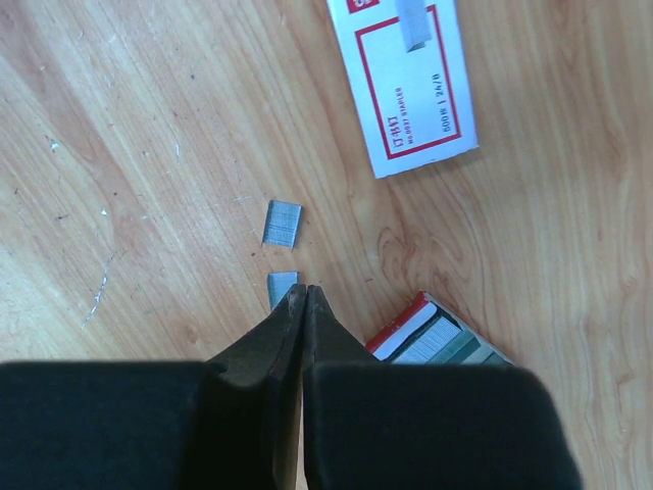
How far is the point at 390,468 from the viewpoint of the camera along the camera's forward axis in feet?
0.094

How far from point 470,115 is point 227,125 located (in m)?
0.087

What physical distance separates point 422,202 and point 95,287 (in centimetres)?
14.3

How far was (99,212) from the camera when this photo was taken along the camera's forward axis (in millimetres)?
158

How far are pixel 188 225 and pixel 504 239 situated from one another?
0.431ft

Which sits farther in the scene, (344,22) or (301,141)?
(301,141)

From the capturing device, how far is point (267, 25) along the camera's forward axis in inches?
5.33

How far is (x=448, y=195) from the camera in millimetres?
159

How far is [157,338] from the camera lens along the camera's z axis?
0.180 meters

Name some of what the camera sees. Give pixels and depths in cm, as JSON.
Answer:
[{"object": "staples", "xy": [282, 223], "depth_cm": 16.0}, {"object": "white box", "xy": [402, 92], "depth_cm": 13.2}, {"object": "open box", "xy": [439, 340], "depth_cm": 17.4}]

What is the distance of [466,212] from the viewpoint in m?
0.162

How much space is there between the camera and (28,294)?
0.557 ft

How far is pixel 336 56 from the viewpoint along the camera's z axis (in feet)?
0.458

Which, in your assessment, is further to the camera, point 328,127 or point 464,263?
point 464,263

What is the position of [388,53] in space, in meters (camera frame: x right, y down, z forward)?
(0.021, -0.061, 0.128)

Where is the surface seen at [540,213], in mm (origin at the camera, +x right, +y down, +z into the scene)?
(89, -12, 163)

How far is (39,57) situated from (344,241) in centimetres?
12.9

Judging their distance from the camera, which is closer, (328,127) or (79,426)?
(79,426)
